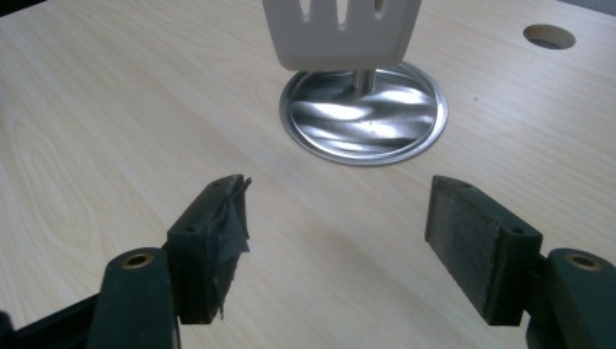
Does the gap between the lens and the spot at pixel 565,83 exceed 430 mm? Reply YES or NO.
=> NO.
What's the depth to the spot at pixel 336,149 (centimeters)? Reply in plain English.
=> Along the camera's viewing axis, the spot at pixel 336,149 is 25.4 cm out.
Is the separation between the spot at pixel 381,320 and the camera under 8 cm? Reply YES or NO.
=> NO.
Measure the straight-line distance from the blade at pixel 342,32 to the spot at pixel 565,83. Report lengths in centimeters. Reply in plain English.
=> distance from the blade at pixel 342,32 to the spot at pixel 565,83 is roughly 27.0 cm
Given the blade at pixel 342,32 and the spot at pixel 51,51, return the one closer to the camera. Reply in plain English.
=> Between the blade at pixel 342,32 and the spot at pixel 51,51, the lens is nearest to the blade at pixel 342,32.
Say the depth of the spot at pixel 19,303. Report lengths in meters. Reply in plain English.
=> The depth of the spot at pixel 19,303 is 0.200 m.
